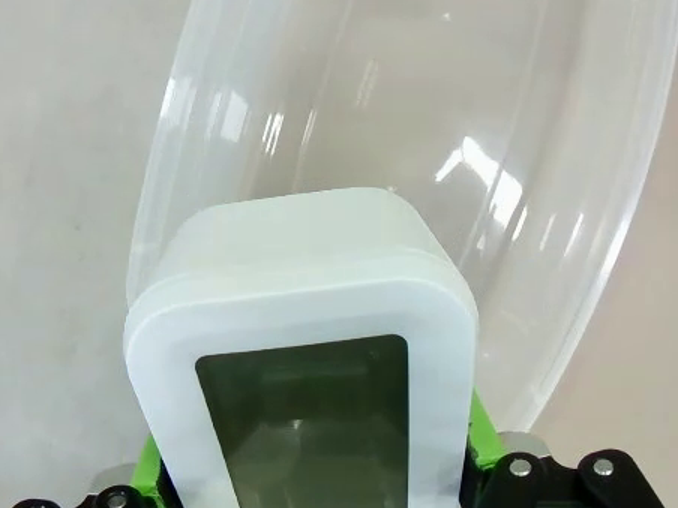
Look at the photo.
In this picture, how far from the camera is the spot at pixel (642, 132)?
Roughly 0.211 m.
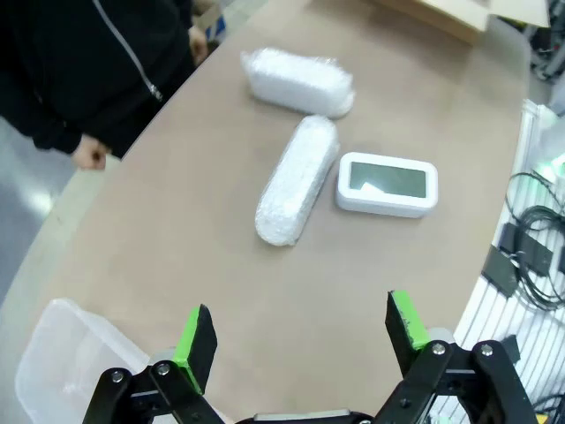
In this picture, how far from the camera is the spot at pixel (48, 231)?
Roughly 1.440 m.
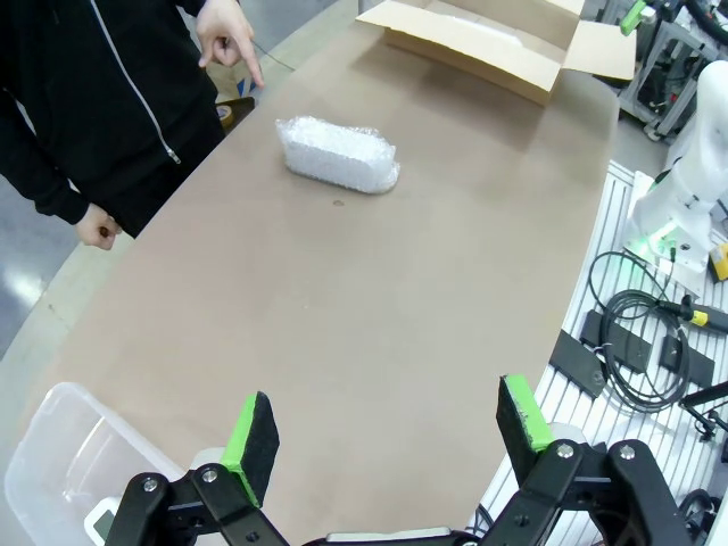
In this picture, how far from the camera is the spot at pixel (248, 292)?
Roughly 0.530 m.
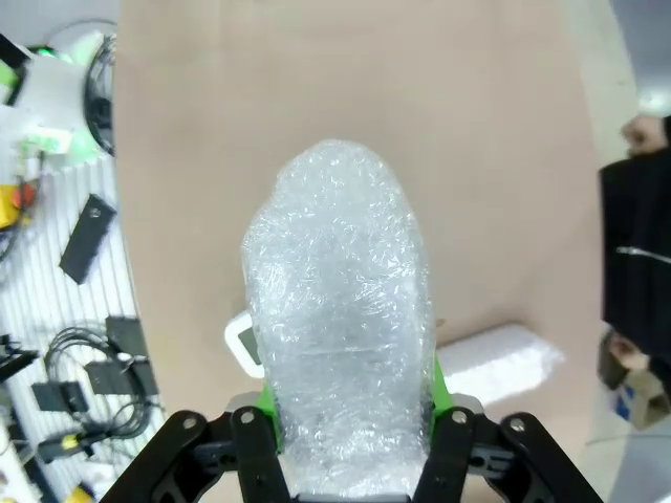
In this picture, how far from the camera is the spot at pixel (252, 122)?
Roughly 0.396 m.
